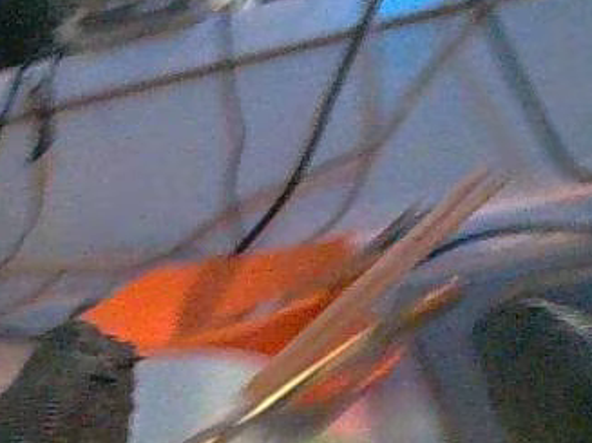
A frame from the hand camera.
quick check: the spot at (429, 371) or the spot at (589, 223) closer to cam?
1: the spot at (429, 371)
2: the spot at (589, 223)
1
So how far is the spot at (62, 192) from the spot at (589, 223)?
1: 169.3 cm
2: 108.1 cm
3: 44.0 cm
4: 69.0 cm
3
How far away from the viewer does the spot at (15, 306) sit?
1: 63.9 cm
2: 121.1 cm
1
